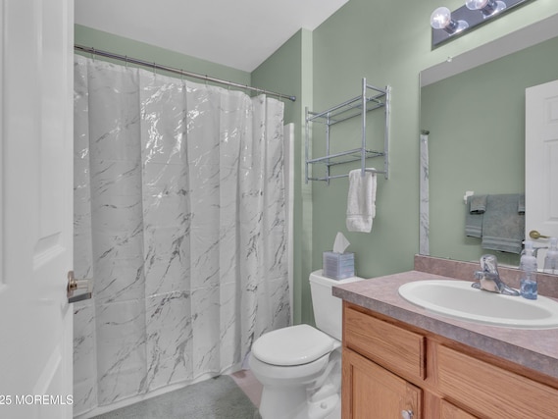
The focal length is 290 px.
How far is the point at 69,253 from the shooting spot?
28.5 inches

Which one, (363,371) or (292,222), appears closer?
(363,371)

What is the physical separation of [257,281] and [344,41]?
1.72 meters

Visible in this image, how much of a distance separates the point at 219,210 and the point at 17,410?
1639mm

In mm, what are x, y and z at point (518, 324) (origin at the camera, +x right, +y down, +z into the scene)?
(620, 297, 734)

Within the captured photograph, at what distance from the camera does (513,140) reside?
43.1 inches

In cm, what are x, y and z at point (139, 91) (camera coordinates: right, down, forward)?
(-82, -70, 177)

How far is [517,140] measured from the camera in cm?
109

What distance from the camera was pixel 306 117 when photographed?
7.01 feet

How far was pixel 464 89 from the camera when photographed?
1.26 m

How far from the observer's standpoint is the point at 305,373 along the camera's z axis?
4.49 feet

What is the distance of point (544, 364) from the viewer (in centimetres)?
60

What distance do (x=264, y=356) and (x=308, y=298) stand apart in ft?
2.63

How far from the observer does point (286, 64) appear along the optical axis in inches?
90.3

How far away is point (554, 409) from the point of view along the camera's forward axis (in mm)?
596

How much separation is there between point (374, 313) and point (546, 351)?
1.55 feet

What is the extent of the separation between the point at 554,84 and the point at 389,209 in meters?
0.81

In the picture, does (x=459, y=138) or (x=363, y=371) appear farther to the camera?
(x=459, y=138)

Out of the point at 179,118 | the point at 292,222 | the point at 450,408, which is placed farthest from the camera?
the point at 292,222

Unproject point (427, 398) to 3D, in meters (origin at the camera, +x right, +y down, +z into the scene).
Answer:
(0.43, 0.55, 0.83)

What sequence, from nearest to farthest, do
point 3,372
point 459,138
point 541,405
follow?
point 3,372
point 541,405
point 459,138

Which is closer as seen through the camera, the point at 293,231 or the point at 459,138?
the point at 459,138

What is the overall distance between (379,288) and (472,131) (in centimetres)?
78
